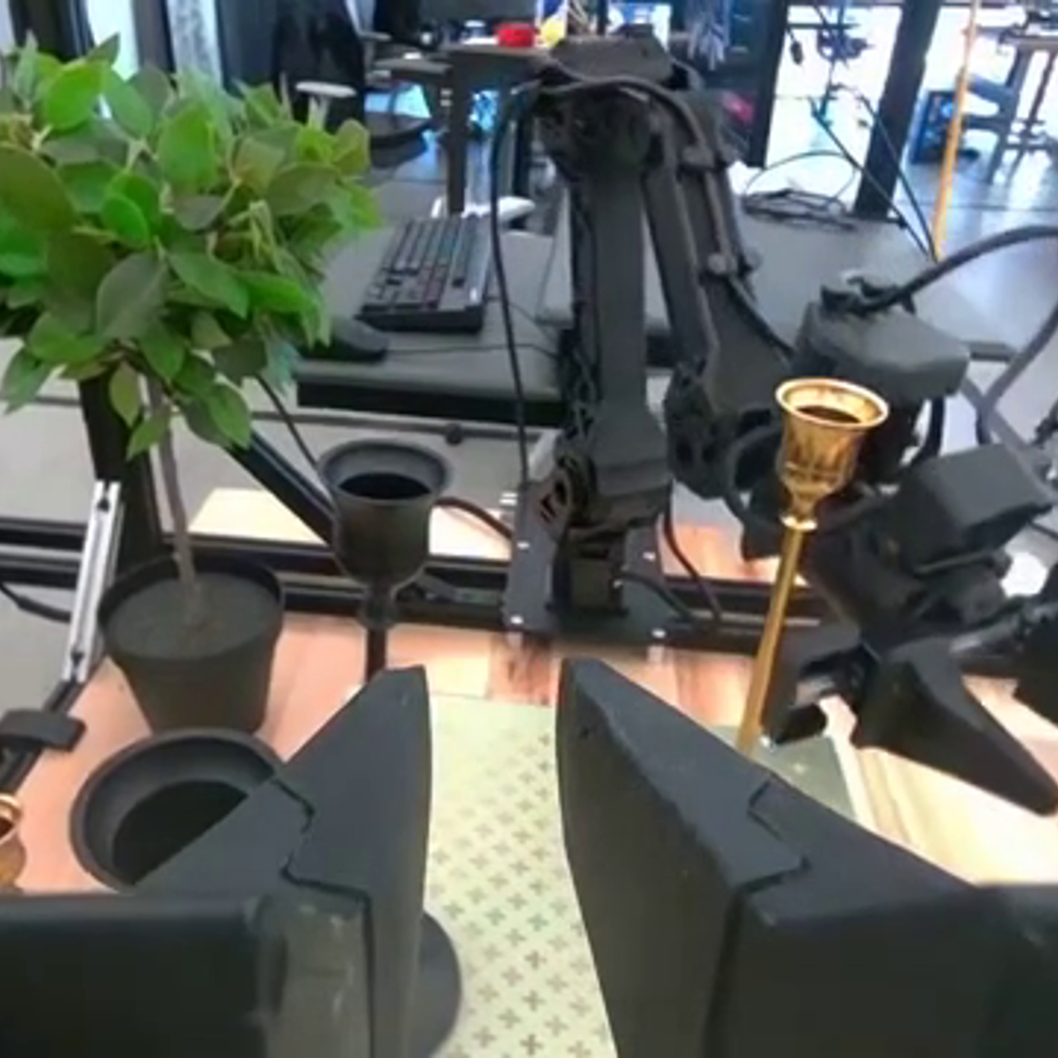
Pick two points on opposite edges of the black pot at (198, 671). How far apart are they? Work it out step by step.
Actual span ~ 10.3 cm
Edge pixels: (107, 643), (274, 643)
Span in the image = 274 - 107 = 167 px
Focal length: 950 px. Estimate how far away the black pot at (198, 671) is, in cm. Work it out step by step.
Distance from the camera = focal length * actual span / span in the image = 950 * 10.3 / 167 = 58.6 cm
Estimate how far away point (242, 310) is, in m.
0.408
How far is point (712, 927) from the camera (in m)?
0.066
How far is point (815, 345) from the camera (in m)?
0.431
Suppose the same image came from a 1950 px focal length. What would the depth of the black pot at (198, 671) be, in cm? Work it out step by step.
Distance from the camera = focal length * actual span / span in the image = 1950 * 10.3 / 167 = 120.3 cm
